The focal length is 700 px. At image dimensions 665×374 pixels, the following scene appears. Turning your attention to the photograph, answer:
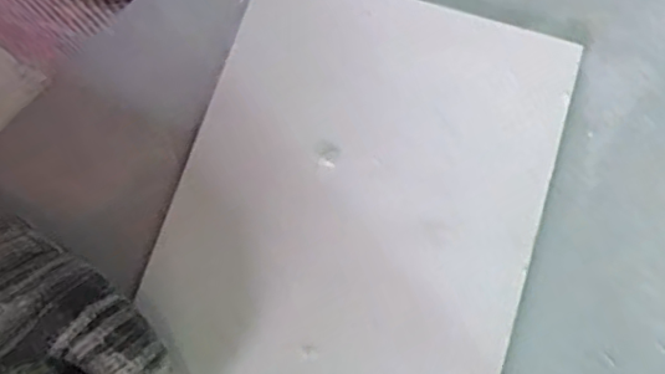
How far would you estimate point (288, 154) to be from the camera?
304mm

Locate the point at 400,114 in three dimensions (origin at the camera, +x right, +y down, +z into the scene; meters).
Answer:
(0.031, -0.031, 0.304)

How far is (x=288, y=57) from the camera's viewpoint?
31.8 cm

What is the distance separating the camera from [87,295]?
25.7cm

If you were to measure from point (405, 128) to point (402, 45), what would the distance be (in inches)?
1.54

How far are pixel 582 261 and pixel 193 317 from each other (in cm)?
16.4

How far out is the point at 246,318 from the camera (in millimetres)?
291

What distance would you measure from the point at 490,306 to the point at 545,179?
60mm

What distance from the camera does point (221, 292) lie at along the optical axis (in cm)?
29.6

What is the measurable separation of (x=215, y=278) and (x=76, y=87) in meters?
0.108

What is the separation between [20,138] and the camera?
1.018 ft

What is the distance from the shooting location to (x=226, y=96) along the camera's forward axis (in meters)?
0.316

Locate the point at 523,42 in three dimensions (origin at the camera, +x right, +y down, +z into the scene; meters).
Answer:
(0.087, -0.065, 0.309)

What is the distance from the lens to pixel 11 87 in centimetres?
134.9

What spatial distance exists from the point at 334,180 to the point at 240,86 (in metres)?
0.061

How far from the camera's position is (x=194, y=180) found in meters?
0.308

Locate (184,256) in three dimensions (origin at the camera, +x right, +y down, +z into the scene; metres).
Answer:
(-0.060, 0.029, 0.300)

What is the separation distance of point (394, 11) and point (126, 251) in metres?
0.155
